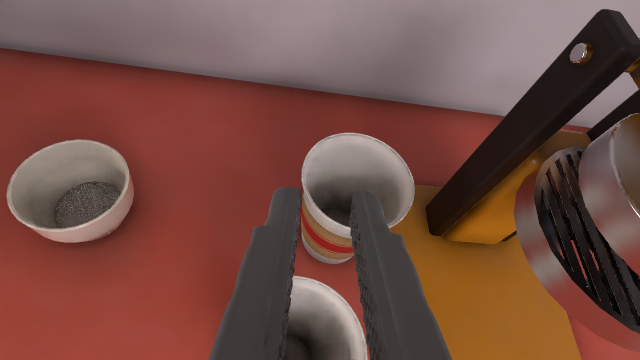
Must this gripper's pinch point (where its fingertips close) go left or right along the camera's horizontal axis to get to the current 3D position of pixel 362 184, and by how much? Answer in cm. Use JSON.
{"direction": "right", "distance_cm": 3.8}

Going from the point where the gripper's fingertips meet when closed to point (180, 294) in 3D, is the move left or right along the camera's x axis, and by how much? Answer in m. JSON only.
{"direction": "left", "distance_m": 0.125}

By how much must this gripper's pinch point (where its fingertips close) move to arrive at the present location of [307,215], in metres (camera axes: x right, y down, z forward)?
(-0.013, 0.017, 0.136)

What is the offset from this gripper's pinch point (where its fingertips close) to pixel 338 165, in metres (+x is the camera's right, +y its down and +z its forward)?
(0.014, -0.025, 0.173)

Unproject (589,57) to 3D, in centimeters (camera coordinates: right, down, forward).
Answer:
(15.3, -6.9, 21.2)

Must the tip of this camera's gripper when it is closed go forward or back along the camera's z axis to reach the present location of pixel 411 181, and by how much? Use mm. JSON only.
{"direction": "forward", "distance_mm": 132}

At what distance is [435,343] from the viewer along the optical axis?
8.4 centimetres

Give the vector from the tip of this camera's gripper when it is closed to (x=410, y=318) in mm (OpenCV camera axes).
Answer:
(19, 22, -78)

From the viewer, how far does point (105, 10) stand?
0.399 meters

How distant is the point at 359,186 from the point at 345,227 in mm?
99

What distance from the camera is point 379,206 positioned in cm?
15.1

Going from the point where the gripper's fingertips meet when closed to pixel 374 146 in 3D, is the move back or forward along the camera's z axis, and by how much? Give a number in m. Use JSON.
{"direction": "forward", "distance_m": 0.150}

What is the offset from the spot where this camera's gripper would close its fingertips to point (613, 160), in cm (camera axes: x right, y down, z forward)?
(14.2, -2.1, 1.6)

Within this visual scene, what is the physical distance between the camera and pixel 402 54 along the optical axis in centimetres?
44.4

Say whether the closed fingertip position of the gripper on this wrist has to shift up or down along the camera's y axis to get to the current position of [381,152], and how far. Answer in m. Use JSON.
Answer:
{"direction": "up", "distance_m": 0.035}

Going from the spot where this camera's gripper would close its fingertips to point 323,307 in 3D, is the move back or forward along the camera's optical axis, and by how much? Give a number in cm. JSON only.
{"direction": "forward", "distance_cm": 9.0}

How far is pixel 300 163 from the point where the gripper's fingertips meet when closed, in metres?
0.260

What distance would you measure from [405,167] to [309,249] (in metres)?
0.124

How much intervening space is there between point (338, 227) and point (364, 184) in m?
0.088

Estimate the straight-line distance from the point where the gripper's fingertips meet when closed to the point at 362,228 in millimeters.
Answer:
38
